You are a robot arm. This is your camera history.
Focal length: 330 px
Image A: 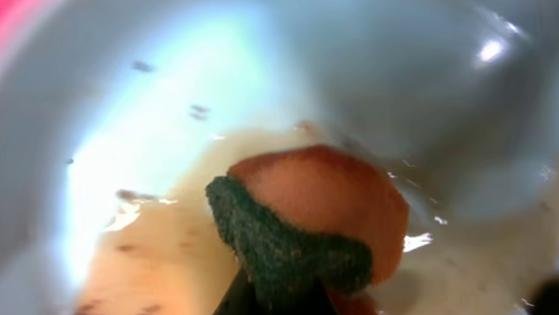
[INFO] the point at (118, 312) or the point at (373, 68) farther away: the point at (118, 312)
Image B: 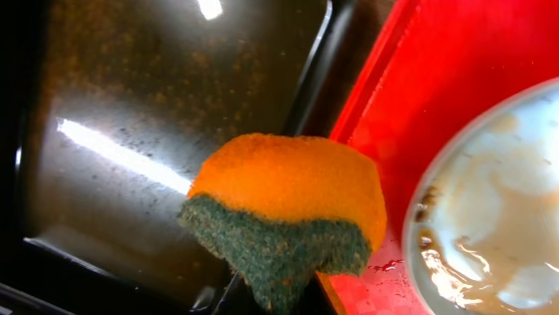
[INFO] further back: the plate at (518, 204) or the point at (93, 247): the point at (93, 247)
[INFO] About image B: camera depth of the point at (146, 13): 19 centimetres
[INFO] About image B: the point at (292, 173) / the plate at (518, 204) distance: 19 centimetres
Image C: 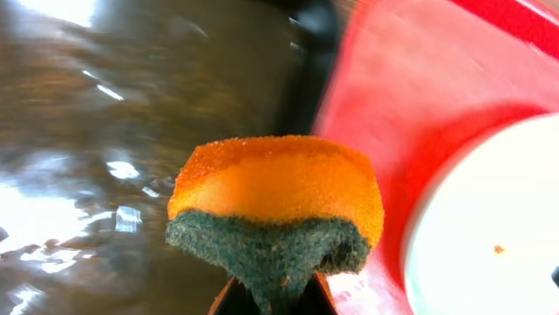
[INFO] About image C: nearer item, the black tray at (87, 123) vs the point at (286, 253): the point at (286, 253)
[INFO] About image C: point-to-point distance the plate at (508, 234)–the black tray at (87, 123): 29 centimetres
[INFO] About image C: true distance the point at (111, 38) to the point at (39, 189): 9 centimetres
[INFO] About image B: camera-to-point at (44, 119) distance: 22 centimetres
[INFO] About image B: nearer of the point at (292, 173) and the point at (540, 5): the point at (292, 173)
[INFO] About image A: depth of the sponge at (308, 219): 8 centimetres
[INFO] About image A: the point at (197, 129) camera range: 8 centimetres
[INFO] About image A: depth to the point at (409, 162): 9 centimetres
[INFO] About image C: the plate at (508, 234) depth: 25 centimetres
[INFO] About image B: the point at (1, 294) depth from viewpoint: 27 centimetres
